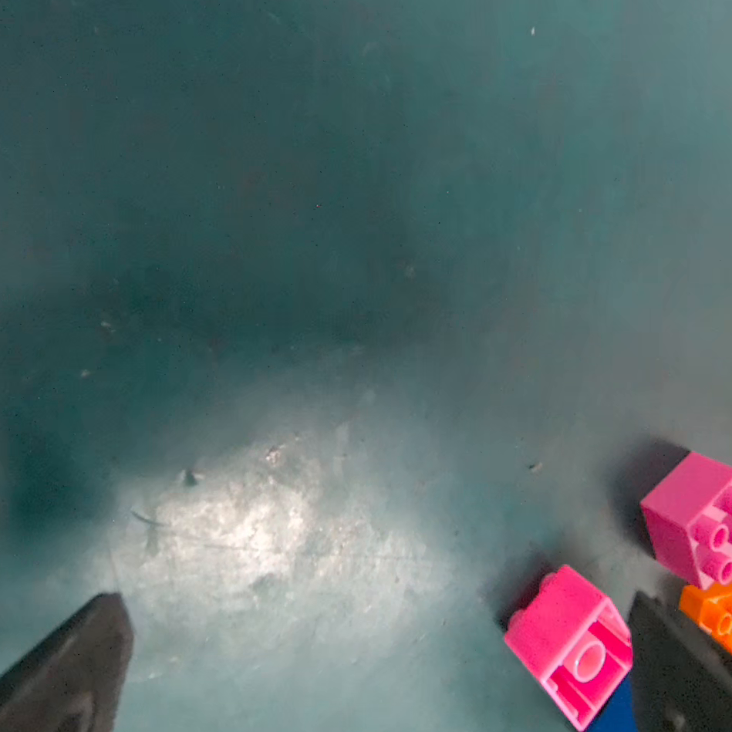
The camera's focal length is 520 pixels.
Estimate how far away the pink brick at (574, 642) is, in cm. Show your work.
Actual size ≈ 3.1 cm
Edges: (540, 683), (610, 600)
Apparent size = √((610 - 540)² + (683 - 600)²) = 109 px
Distance from the camera = focal length · actual size / apparent size = 520 · 3.1 / 109 = 14.8 cm
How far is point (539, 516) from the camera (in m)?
0.167
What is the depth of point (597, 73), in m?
0.147
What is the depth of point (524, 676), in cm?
17.6
